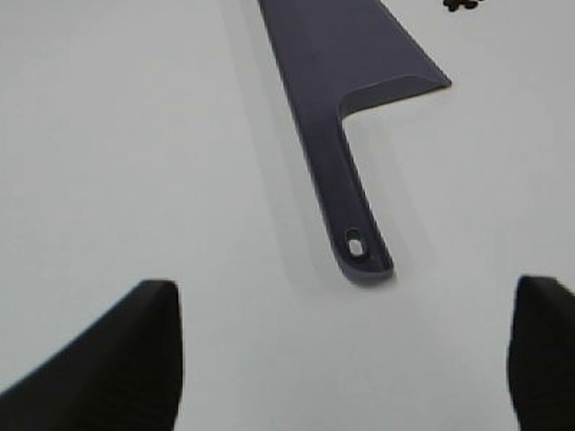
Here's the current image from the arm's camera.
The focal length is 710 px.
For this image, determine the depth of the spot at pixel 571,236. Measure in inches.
16.3 inches
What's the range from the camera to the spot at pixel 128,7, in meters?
0.609 meters
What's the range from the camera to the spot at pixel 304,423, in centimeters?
37.5 centimeters
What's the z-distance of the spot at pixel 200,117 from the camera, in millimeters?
518 millimeters
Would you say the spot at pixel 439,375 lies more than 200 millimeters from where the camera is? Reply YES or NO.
YES
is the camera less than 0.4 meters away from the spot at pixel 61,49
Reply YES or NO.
NO
